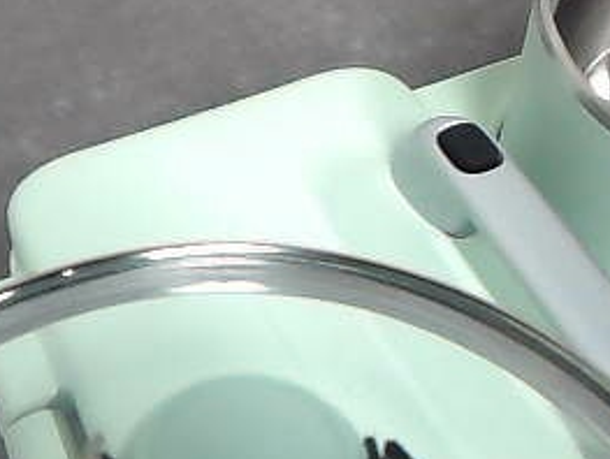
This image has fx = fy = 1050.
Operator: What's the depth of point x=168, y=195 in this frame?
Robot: 375 mm.
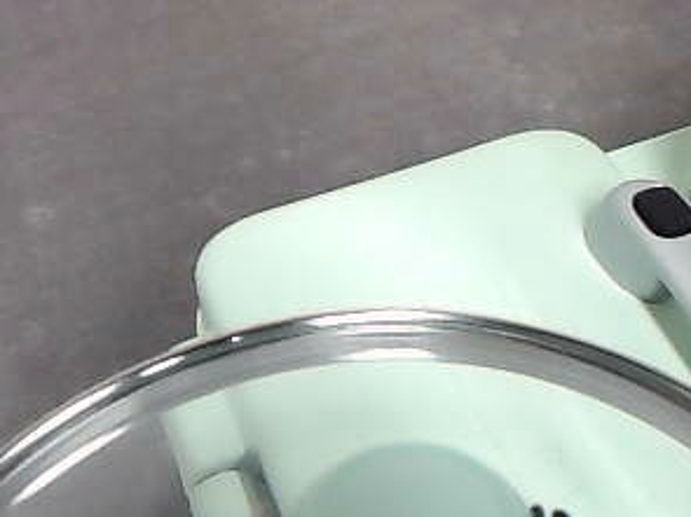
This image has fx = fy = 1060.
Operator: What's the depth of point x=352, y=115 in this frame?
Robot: 550 mm.
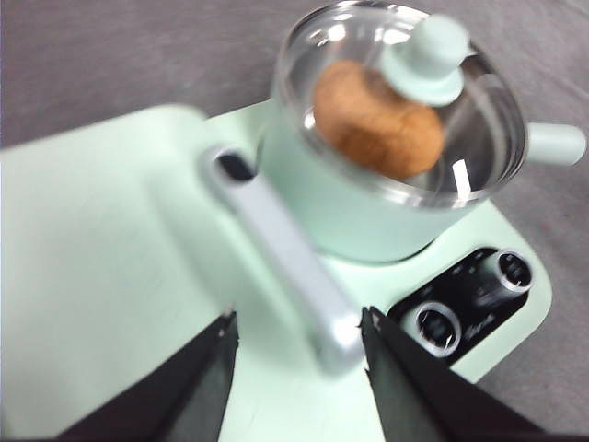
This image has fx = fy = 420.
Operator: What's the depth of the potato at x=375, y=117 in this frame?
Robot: 255 mm.
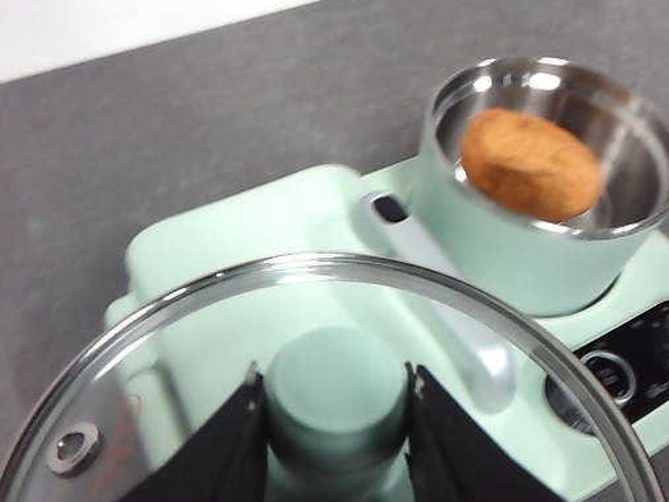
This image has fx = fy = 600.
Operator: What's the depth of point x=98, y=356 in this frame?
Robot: 160 mm.
